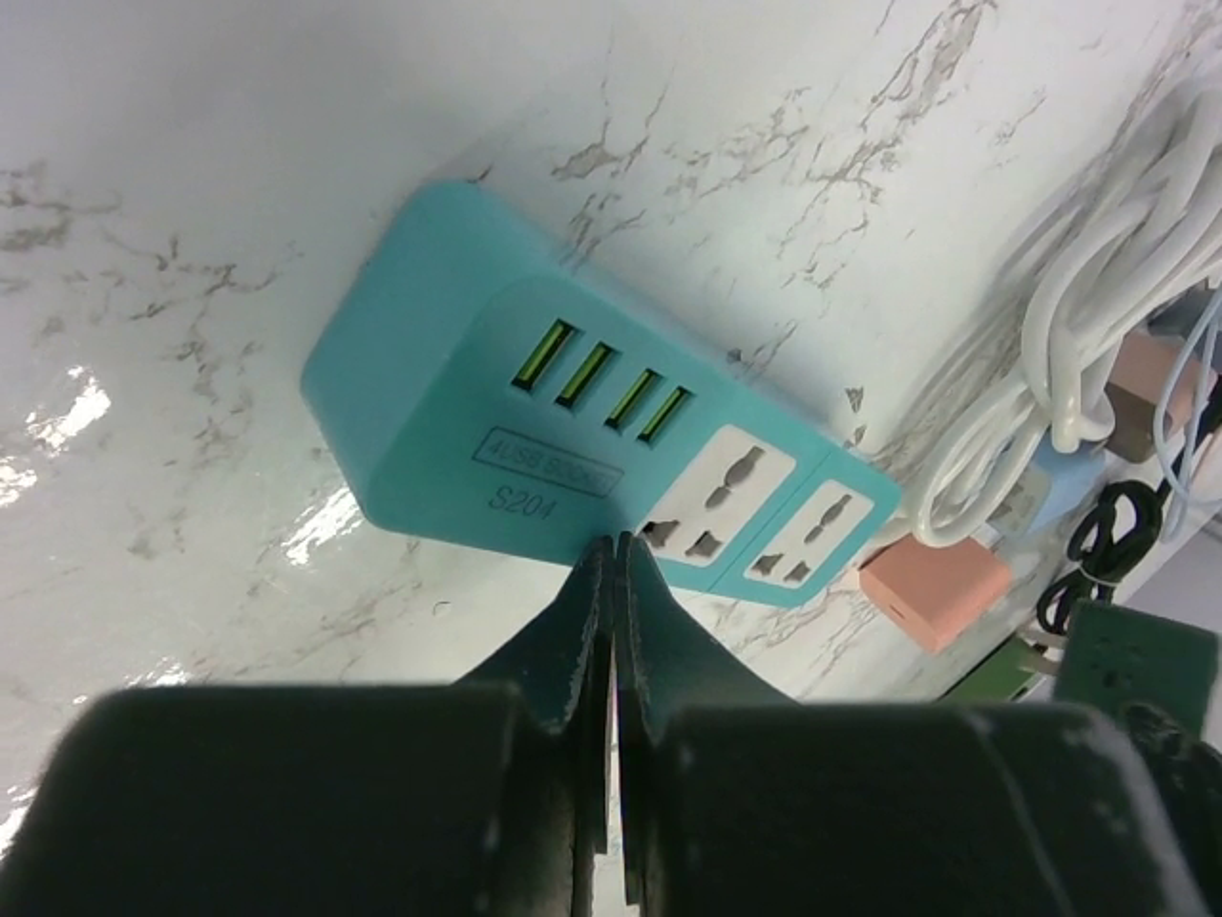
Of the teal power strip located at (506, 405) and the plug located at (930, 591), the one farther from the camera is the plug.
